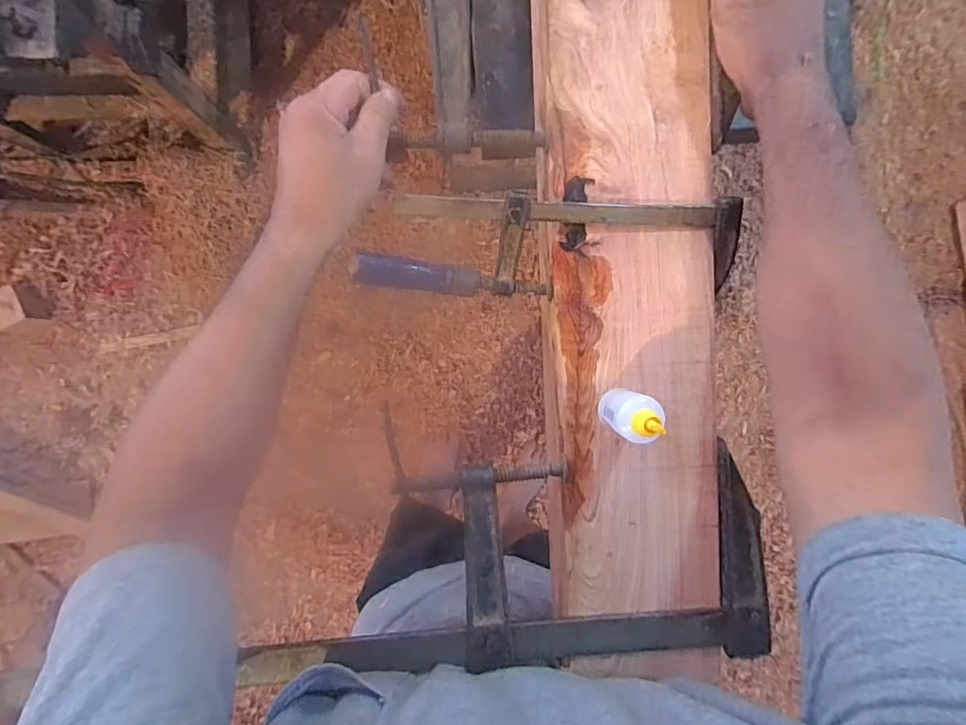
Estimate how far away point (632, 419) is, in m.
0.330
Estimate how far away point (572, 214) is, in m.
0.359
